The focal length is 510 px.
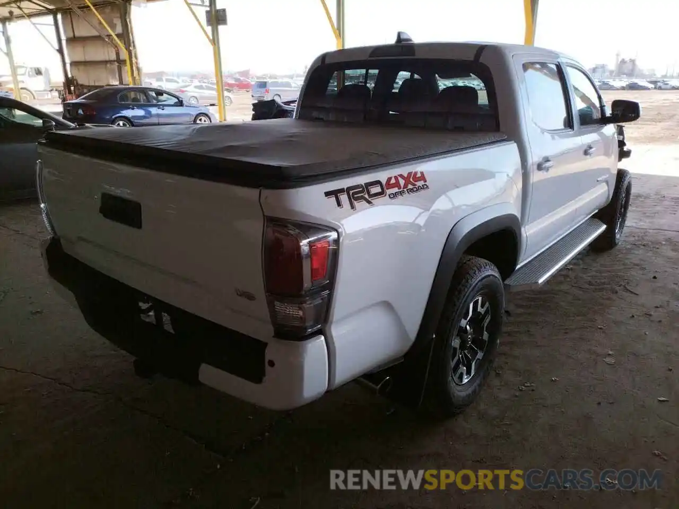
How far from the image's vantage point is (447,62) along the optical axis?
10.6 feet

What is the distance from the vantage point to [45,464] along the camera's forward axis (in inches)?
92.7

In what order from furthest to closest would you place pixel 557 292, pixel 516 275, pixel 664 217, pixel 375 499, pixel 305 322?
1. pixel 664 217
2. pixel 557 292
3. pixel 516 275
4. pixel 375 499
5. pixel 305 322

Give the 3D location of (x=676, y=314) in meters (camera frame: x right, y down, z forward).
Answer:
(2.53, 0.45, 3.85)

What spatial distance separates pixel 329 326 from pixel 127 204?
97 cm

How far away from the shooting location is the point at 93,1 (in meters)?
18.6

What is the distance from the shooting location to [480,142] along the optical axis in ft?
8.23

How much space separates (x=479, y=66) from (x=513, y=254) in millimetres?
1141

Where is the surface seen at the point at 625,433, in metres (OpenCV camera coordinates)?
(1.43, 0.90, 2.57)

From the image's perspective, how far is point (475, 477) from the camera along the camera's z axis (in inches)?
90.7

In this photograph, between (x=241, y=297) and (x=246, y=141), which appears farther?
(x=246, y=141)

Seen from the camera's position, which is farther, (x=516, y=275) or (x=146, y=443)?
(x=516, y=275)

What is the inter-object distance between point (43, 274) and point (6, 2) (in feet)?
70.1

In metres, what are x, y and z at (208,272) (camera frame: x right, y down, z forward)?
(-0.47, 0.06, 1.83)

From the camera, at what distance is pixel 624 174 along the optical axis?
5090mm

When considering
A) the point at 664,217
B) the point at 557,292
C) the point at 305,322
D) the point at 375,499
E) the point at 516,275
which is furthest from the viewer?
the point at 664,217

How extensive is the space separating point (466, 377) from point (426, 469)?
0.57 metres

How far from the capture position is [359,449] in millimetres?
2465

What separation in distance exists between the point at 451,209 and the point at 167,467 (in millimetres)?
1724

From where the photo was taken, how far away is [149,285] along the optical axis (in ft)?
6.92

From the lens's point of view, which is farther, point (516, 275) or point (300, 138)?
point (516, 275)

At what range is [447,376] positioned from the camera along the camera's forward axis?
7.98 feet

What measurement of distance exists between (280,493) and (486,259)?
1.67 metres
